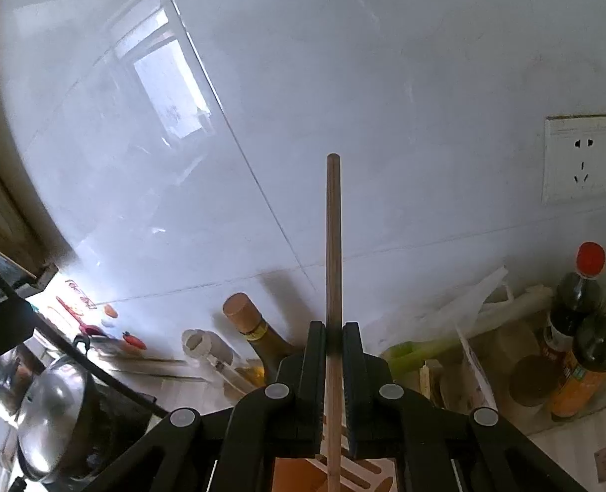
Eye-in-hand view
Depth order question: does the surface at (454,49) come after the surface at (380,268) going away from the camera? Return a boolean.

false

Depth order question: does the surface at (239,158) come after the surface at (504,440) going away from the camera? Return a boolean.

true

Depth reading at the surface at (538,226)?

In camera coordinates, the surface at (538,226) has a depth of 23.9 cm.

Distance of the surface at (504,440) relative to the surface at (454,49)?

Measured point to point, the surface at (454,49) and the surface at (504,440) are 22.9 cm apart.

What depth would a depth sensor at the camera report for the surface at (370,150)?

From where the picture was taken, the surface at (370,150) is about 23.3 cm away.

